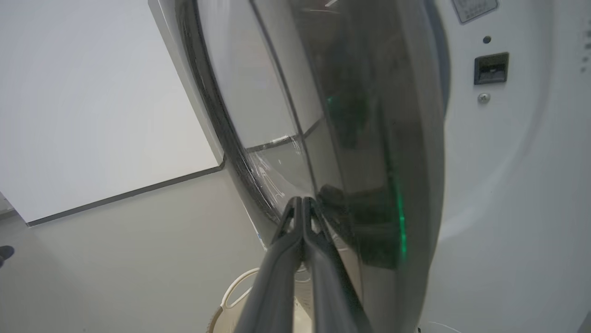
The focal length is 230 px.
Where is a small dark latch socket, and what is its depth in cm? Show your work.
Position in the image: (491, 67)
Edge pixels: (491, 54), (491, 83)
Size in pixels = 83 - 54 = 29 px
Physical size ≈ 1.9 cm
Depth = focal length × physical size / size in pixels = 230 × 1.9 / 29 = 15.1 cm
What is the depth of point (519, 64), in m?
0.142
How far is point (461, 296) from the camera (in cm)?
24.3
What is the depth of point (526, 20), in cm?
12.9
